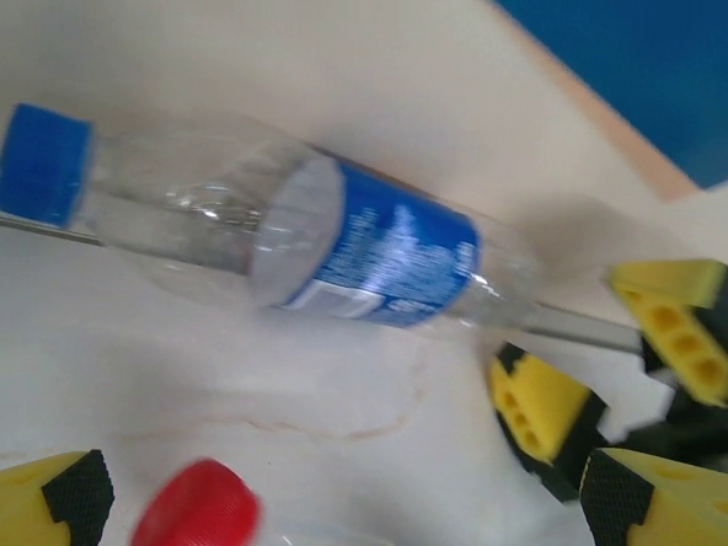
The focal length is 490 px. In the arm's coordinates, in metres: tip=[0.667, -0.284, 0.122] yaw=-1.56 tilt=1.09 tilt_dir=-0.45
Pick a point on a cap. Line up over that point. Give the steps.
Cap: pixel (196, 529)
Spot straight below the gripper: (225, 492)
Error right in the image ≈ -0.006 m
Error up in the image ≈ -0.009 m
Image right, in the arm's axes = (cos(yaw), sin(yaw)) = (cos(-1.56), sin(-1.56)) = (0.011, -1.000)
Image up, in the arm's axes = (-sin(yaw), cos(yaw)) = (1.000, 0.011)
Move = error right · image right + error up · image up = -0.006 · (0.011, -1.000) + (-0.009) · (1.000, 0.011) = (-0.009, 0.006) m
Goal = tip + move = (0.667, -0.284) + (-0.009, 0.006) = (0.658, -0.278) m
Distance to move = √((-0.009)² + 0.006²) = 0.011 m
Lined up to begin with (within 0.02 m)? 0.011 < 0.02, so yes
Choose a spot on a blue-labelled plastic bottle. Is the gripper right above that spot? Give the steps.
Blue-labelled plastic bottle: pixel (220, 199)
Spot straight below the gripper: (225, 492)
Error right in the image ≈ -0.011 m
Error up in the image ≈ 0.092 m
Image right, in the arm's axes = (cos(yaw), sin(yaw)) = (cos(-1.56), sin(-1.56)) = (0.011, -1.000)
Image up, in the arm's axes = (-sin(yaw), cos(yaw)) = (1.000, 0.011)
Move = error right · image right + error up · image up = -0.011 · (0.011, -1.000) + 0.092 · (1.000, 0.011) = (0.092, 0.012) m
Goal = tip + move = (0.667, -0.284) + (0.092, 0.012) = (0.759, -0.272) m
Distance to move = √(0.092² + 0.012²) = 0.093 m
Lined up (within 0.02 m)? 0.093 ≥ 0.02, so no
